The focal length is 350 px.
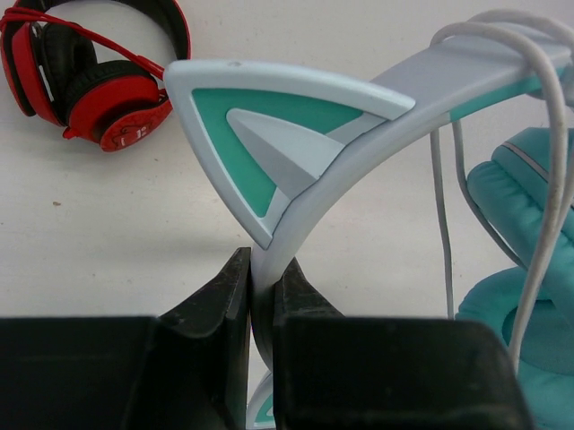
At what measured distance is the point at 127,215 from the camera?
1.210ft

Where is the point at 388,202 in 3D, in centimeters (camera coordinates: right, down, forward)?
(14.6, -2.2, 47.3)

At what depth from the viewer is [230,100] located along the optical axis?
3.10 inches

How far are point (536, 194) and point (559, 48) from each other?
50 mm

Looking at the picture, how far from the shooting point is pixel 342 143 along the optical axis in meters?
0.083

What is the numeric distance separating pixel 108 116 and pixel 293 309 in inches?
11.32

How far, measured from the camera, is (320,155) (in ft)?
0.277

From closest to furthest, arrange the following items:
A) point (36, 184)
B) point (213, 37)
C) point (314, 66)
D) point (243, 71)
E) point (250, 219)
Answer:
point (243, 71)
point (250, 219)
point (36, 184)
point (213, 37)
point (314, 66)

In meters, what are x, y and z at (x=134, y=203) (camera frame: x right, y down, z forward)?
(-0.155, -0.015, 0.371)

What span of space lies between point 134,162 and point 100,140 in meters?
0.064

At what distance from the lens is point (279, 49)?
436 mm

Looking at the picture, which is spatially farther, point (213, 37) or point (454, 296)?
point (454, 296)

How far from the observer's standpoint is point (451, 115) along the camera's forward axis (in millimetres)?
75

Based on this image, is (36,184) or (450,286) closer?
(36,184)

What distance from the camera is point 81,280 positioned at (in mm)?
351

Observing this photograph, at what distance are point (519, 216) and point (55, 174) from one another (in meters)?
0.387

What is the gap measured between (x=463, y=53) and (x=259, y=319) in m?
0.092

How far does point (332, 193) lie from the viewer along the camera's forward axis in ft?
0.288

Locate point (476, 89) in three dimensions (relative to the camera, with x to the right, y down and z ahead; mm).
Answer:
(41, -27, 73)

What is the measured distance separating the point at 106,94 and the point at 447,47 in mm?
285

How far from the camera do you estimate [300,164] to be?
0.086 metres

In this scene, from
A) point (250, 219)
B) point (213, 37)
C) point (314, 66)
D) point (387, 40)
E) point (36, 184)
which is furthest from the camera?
point (387, 40)

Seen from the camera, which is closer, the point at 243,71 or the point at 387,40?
the point at 243,71
